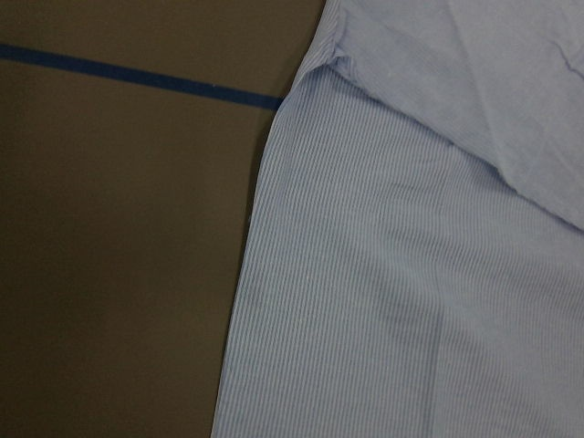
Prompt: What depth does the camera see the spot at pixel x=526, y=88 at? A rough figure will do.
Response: 32 centimetres

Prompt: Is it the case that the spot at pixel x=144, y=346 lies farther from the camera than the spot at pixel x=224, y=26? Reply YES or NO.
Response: NO

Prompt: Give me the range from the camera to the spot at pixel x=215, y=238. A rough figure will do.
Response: 26 centimetres

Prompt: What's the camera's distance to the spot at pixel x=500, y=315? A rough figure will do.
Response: 28 centimetres

